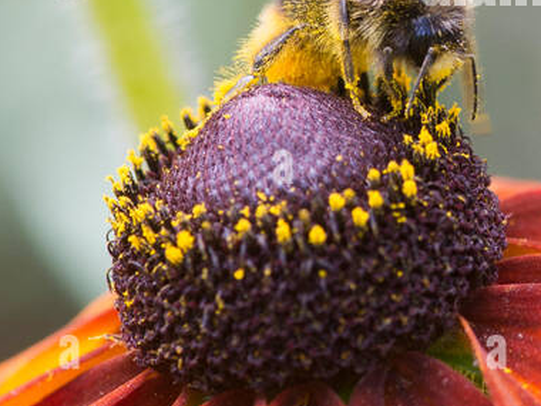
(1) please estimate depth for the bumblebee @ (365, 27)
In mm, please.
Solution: 160
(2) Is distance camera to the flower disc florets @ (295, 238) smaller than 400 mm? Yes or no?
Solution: yes
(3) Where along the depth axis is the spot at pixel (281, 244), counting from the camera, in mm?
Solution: 142
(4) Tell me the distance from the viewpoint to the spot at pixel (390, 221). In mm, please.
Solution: 144
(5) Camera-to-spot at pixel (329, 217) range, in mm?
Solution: 144
